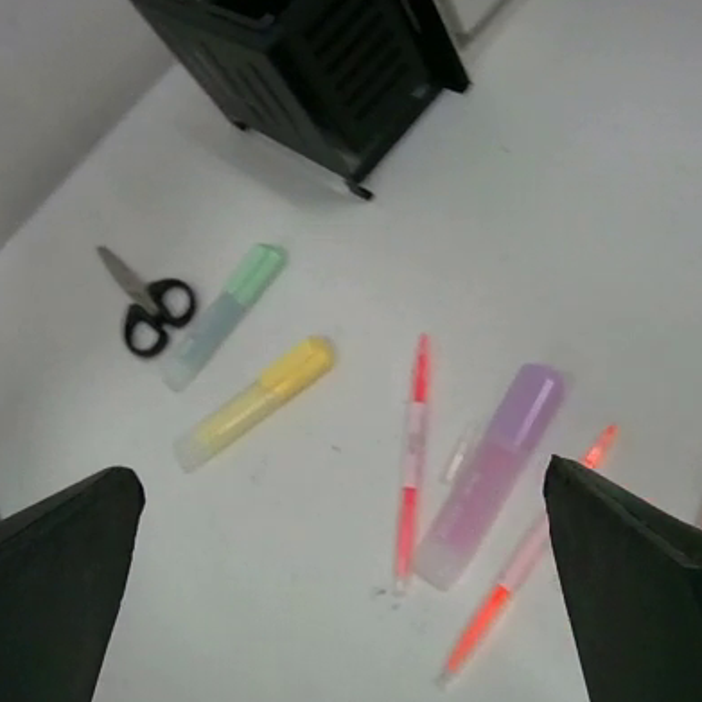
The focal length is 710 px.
From the jaws, how far left or right is the purple marker located at (532, 401)?
[A] left: 9 cm [B] right: 9 cm
B
Is the green marker located at (264, 261) to the gripper's left or to its right?
[A] left [B] right
A
How far ahead of the fingertips, in the direction they point, is the green marker located at (264, 261)?
[A] 30 cm [B] 128 cm [C] 14 cm [D] 62 cm
A
lateral offset of the thin orange pen located at (535, 543) from the gripper fingers?
[A] left: 8 cm [B] right: 8 cm
B
Left or right: which way must the jaws travel to line up with the yellow marker located at (313, 356)?
[A] left [B] right
A
Please estimate how far the purple marker located at (532, 401) lies ahead of the gripper tips along its pointing axis.
[A] 9 cm [B] 14 cm [C] 4 cm [D] 6 cm
B
